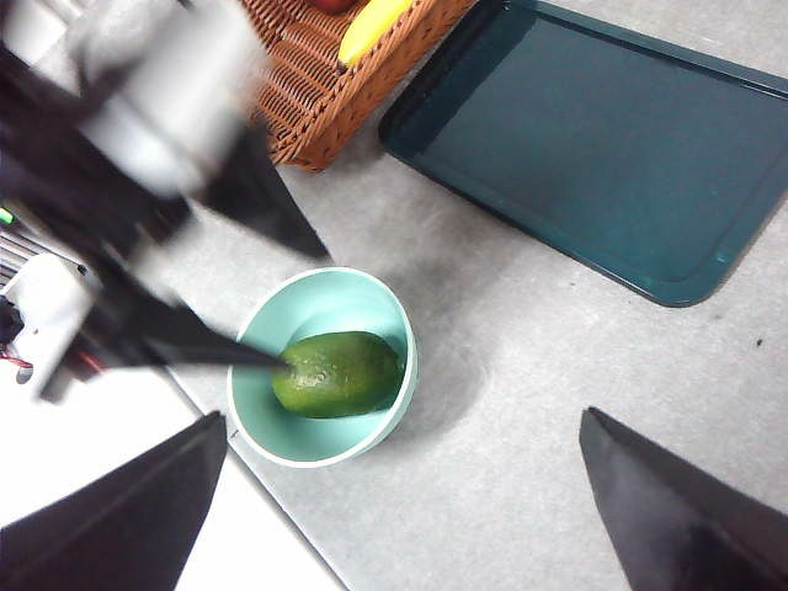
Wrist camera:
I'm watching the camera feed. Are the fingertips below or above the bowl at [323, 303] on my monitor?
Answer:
below
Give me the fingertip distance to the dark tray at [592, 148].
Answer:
30.9 cm
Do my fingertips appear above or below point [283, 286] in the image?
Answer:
below
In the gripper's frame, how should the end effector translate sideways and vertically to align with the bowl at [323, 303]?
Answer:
5.5 cm left, then 6.9 cm down
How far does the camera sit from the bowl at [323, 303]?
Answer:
37.4 cm
